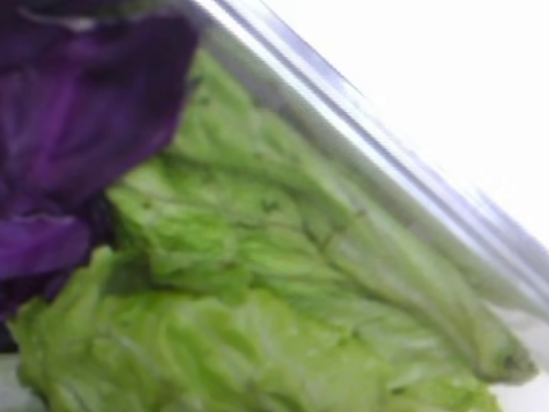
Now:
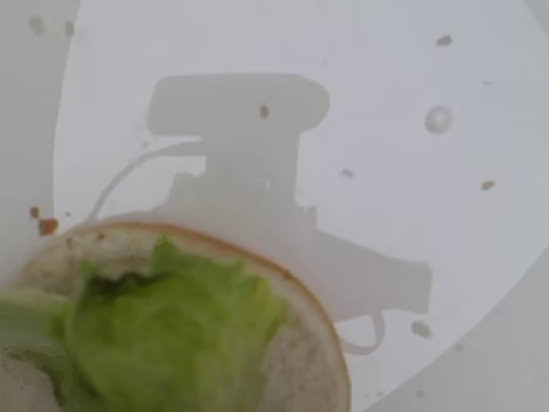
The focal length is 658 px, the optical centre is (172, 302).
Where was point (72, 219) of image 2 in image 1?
out of view
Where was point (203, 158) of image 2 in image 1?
out of view
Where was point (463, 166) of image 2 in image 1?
out of view
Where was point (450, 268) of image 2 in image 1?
out of view
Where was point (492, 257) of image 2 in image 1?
out of view
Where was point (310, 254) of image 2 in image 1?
out of view
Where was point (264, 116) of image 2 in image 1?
out of view
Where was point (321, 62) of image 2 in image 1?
out of view
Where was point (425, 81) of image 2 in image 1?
out of view
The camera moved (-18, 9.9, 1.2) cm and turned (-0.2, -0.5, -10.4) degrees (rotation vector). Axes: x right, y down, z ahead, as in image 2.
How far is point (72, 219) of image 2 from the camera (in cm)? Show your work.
Same point in image 1: out of view, so can't triangulate
Depth by eye ≈ 16.2 cm
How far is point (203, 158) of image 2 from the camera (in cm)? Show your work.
Same point in image 1: out of view, so can't triangulate
Depth by eye ≈ 15.5 cm
